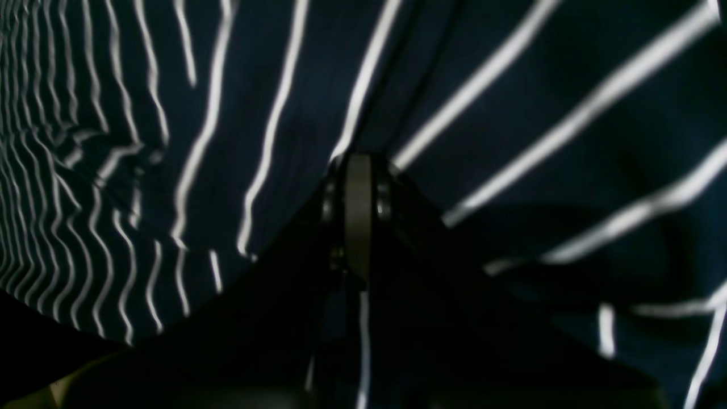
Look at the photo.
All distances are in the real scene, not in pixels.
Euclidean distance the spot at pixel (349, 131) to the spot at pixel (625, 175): 9 cm
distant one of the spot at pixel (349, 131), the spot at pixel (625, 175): the spot at pixel (349, 131)
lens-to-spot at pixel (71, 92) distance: 19 cm
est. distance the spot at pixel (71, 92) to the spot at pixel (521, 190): 26 cm
